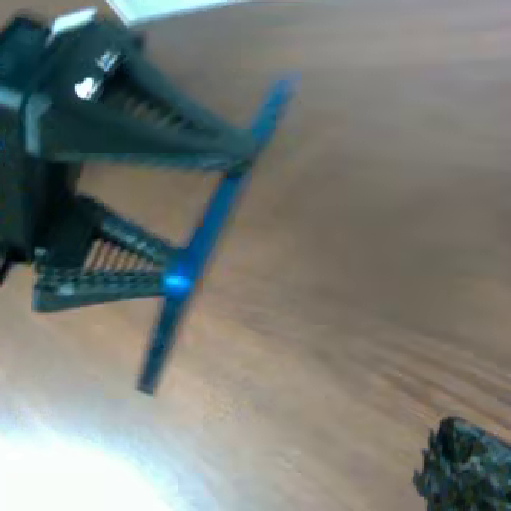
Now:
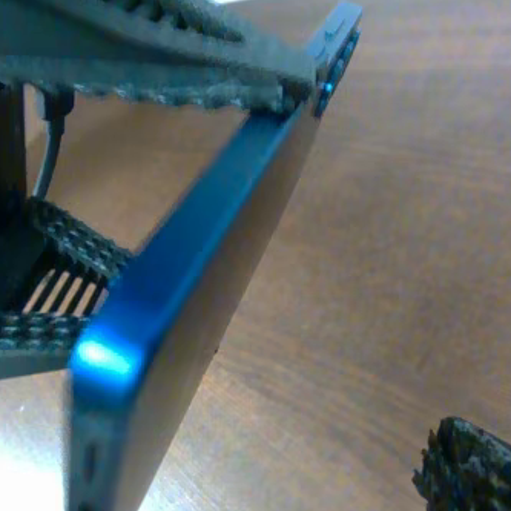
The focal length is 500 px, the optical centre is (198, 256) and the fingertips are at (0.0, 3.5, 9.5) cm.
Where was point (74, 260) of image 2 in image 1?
[112, 234]
